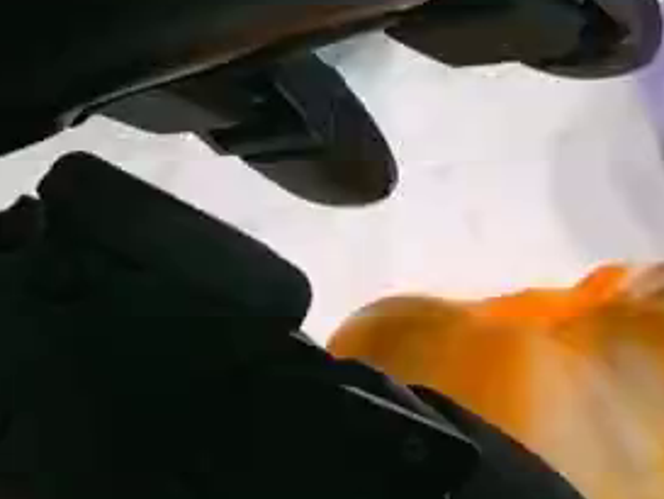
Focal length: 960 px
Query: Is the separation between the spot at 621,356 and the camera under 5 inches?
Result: no
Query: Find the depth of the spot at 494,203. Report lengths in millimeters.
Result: The camera is 309 millimeters from the spot at 494,203.
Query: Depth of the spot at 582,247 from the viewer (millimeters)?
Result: Close to 275 millimeters.
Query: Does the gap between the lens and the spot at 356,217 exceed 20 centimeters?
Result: yes
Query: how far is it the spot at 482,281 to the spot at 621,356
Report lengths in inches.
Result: About 4.4 inches.
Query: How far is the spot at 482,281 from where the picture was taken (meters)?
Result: I'd estimate 0.277 meters.
